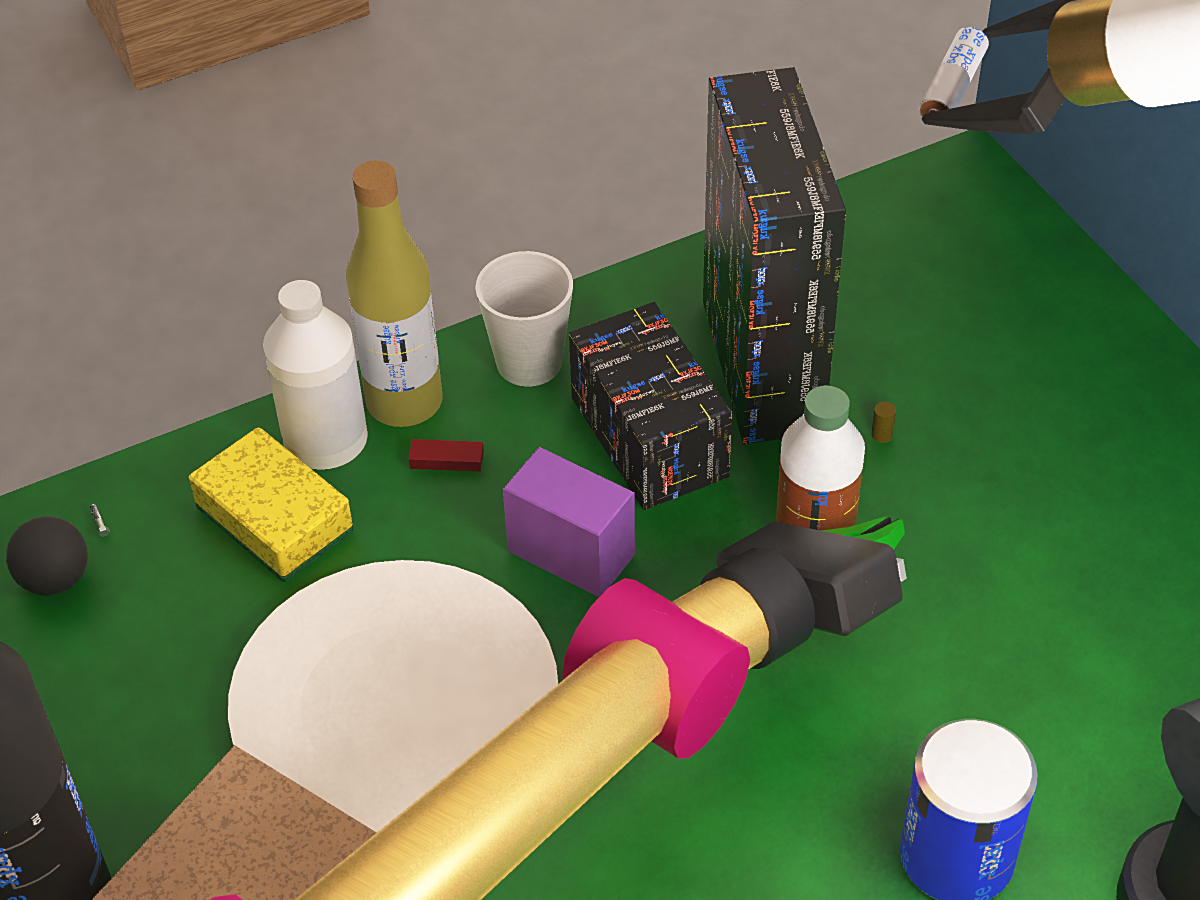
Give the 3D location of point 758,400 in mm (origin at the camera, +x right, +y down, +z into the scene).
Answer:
(118, -37, 1550)

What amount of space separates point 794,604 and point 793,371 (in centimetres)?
26.2

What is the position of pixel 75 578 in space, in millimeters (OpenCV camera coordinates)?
(-373, 91, 1486)

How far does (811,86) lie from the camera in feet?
9.341

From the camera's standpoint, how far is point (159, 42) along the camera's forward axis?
282.6cm

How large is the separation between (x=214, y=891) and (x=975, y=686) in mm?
535

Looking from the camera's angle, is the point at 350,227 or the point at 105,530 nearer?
the point at 105,530

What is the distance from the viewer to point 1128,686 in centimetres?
143.7

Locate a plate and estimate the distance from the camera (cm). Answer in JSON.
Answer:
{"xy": [386, 682], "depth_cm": 144.6}

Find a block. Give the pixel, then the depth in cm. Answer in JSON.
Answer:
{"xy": [569, 521], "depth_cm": 144.8}

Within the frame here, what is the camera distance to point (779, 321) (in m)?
1.489

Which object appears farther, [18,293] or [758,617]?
[18,293]

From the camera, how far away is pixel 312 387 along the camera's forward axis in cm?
150.9

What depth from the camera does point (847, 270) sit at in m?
1.706

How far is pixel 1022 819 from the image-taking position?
4.164 feet

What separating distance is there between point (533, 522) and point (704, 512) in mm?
142

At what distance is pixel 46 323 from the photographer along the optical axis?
8.467 ft

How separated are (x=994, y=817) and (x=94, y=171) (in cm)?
185.8

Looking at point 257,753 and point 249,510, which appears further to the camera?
point 249,510
